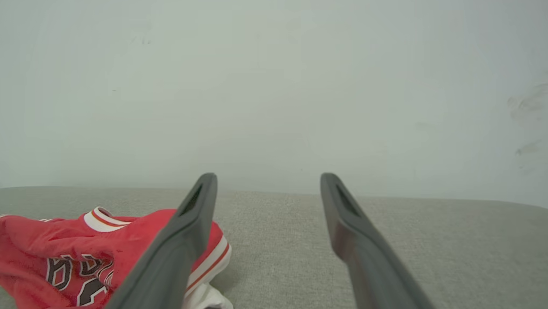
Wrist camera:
Question: Find the distance between the spot at pixel (435, 9) and the camera. Measure in inches. Round it. Just the number.
Answer: 18

Question: Need depth of the spot at pixel (453, 146) from the camera. Measure in inches. Round it. Just the number.
Answer: 21

Question: Which one is more distant from the lens: the spot at pixel (379, 267) or the spot at pixel (68, 217)?
Answer: spot at pixel (68, 217)

